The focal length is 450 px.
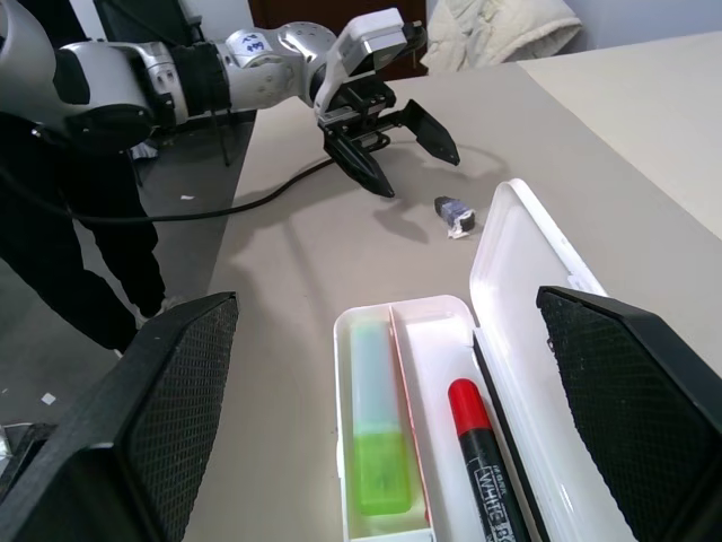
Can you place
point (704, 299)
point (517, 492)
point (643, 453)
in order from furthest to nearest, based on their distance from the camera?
1. point (704, 299)
2. point (517, 492)
3. point (643, 453)

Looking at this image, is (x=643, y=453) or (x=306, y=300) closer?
(x=643, y=453)

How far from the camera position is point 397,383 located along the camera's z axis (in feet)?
0.905

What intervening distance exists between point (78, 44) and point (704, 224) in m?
0.498

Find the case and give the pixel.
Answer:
[530, 272]

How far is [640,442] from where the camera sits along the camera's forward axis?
0.068 meters

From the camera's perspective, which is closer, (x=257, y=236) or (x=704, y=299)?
(x=704, y=299)

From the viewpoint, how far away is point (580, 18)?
1077 millimetres

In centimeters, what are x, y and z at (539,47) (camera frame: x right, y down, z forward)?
(44.7, -53.8, 107.2)

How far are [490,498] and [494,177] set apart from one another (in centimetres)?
31.5

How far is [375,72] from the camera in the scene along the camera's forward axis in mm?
373

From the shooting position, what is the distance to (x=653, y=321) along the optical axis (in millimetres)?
71

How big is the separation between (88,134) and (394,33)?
23.3cm

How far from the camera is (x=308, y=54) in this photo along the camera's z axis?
1.257 feet

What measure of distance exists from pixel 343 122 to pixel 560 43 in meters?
0.939

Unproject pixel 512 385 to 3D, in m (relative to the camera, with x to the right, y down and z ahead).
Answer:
(0.086, 0.063, 0.244)

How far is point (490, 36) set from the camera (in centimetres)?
109.6

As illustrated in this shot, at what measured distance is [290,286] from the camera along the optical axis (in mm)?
366
